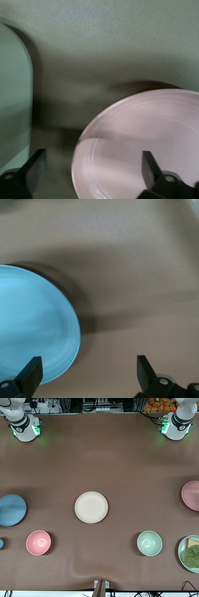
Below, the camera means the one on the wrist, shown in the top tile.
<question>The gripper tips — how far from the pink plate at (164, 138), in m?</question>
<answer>0.083 m</answer>
